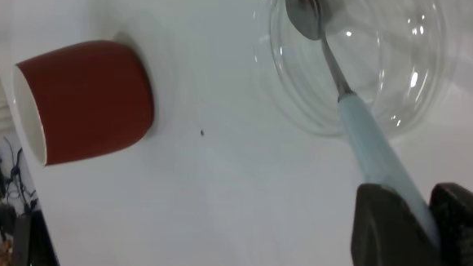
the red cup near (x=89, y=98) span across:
4.4 inches
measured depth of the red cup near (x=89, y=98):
14.0 inches
